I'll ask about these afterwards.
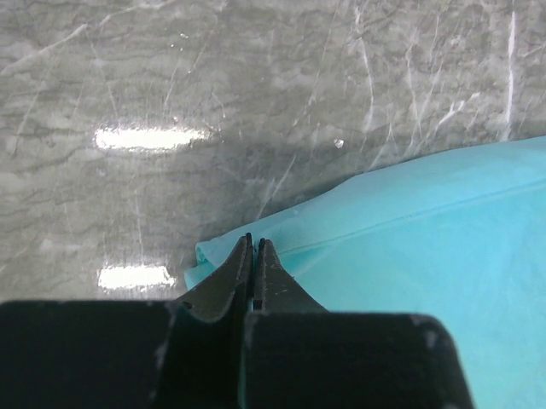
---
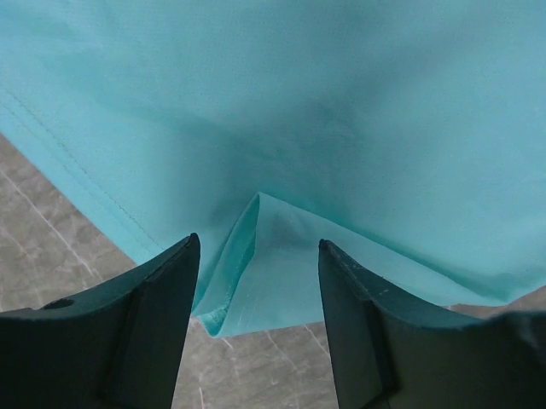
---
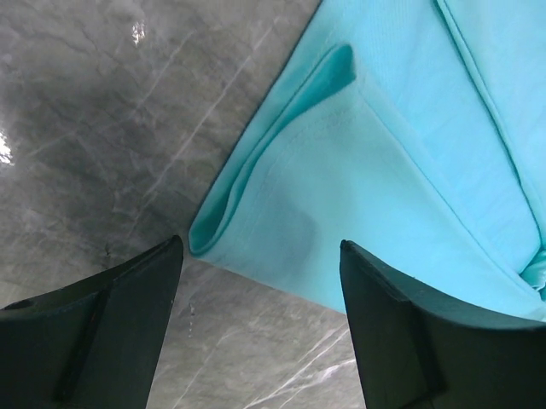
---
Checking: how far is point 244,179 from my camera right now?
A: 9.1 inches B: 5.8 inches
B

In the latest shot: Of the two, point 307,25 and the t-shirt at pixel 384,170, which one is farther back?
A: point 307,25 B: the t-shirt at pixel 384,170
B

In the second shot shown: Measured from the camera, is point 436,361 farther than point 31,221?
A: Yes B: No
B

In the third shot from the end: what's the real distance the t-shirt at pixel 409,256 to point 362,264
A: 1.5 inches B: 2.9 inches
A

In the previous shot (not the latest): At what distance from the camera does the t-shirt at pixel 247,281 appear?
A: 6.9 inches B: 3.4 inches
A

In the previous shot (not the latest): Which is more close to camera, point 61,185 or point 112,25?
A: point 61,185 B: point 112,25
B

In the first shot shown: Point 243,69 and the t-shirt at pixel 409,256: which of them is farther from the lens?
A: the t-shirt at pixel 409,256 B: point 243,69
A

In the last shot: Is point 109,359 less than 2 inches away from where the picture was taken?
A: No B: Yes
A

